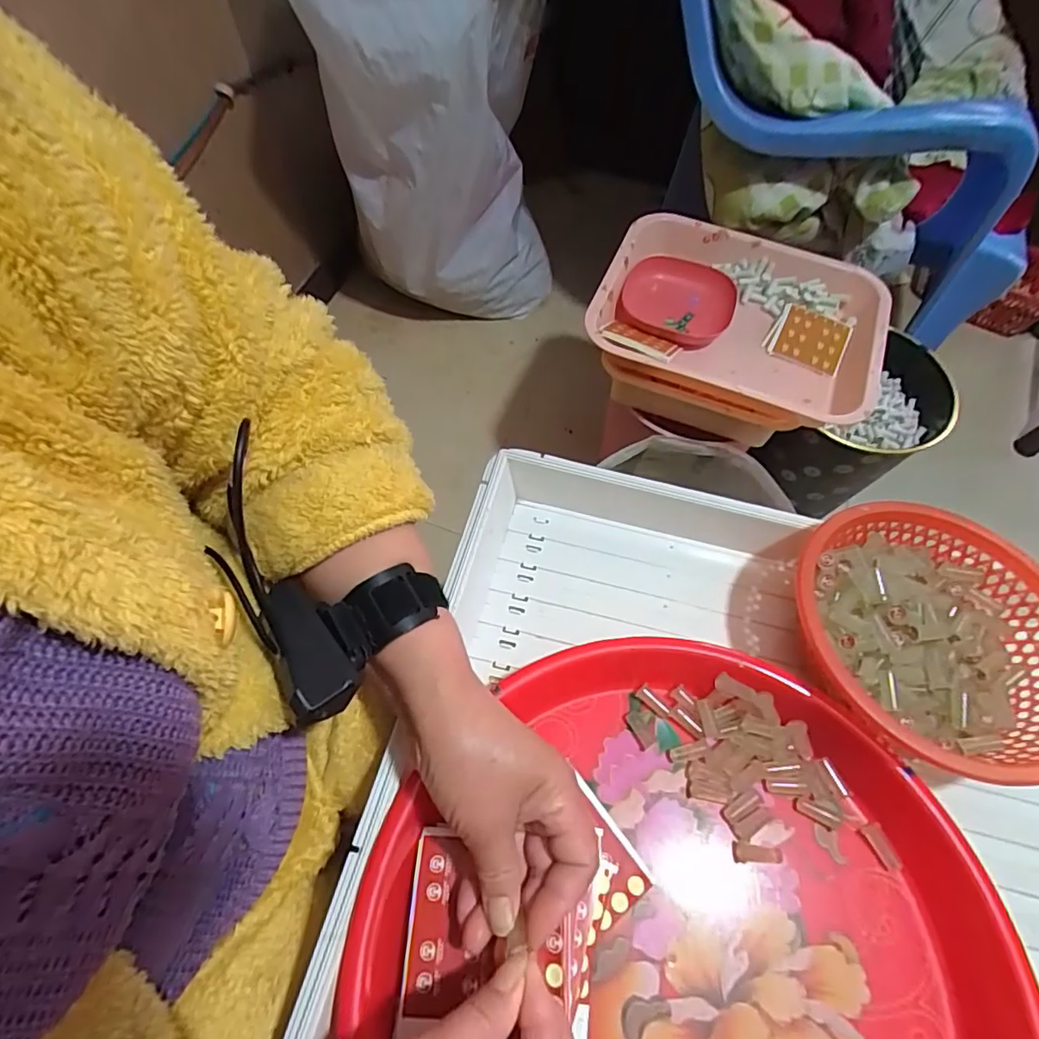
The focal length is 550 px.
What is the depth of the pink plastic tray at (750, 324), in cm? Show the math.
Edge pixels: (600, 281), (881, 375)
Real span ~ 36.3 cm
Apparent span = sqrt((881 - 600)**2 + (375 - 281)**2) = 296 px
Distance = focal length * real span / apparent span = 550 * 36.3 / 296 = 67.4 cm
